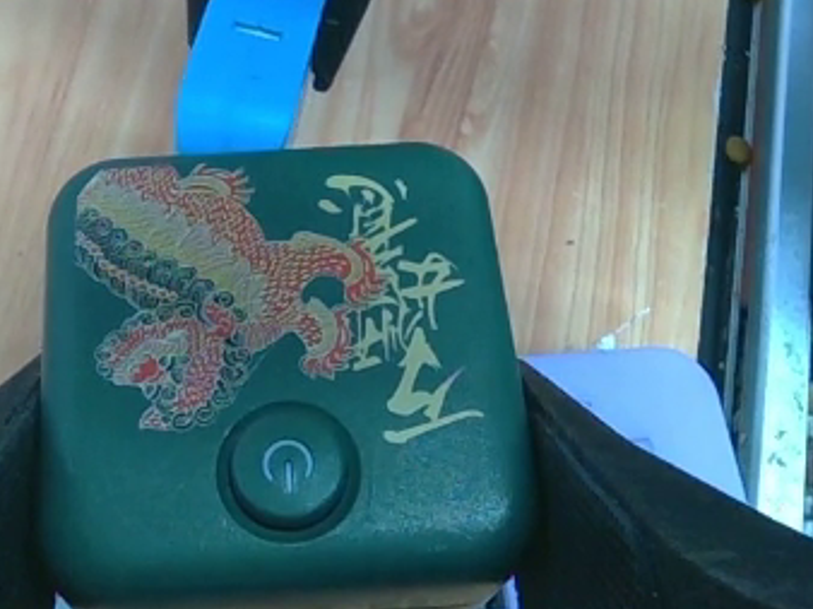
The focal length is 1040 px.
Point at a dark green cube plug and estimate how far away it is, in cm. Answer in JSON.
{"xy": [287, 451], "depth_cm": 11.3}
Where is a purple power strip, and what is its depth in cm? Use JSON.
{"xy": [641, 388], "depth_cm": 18.2}
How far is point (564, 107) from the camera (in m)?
0.246
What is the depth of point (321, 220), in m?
0.127
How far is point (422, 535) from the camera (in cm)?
11.1
